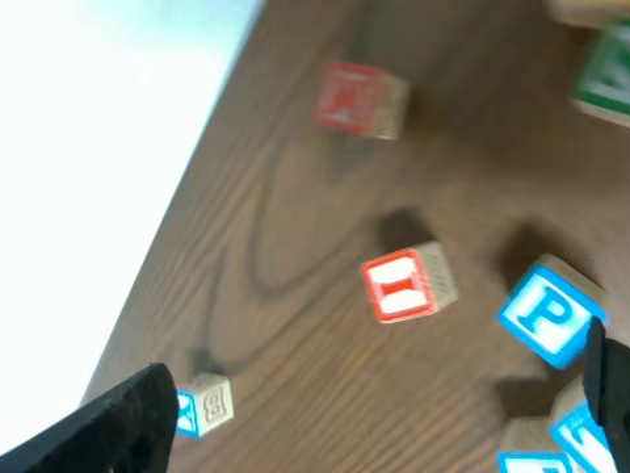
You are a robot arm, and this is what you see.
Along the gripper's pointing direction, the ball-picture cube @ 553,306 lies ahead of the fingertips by six centimetres.
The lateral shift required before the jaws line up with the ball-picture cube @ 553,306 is seven centimetres right.
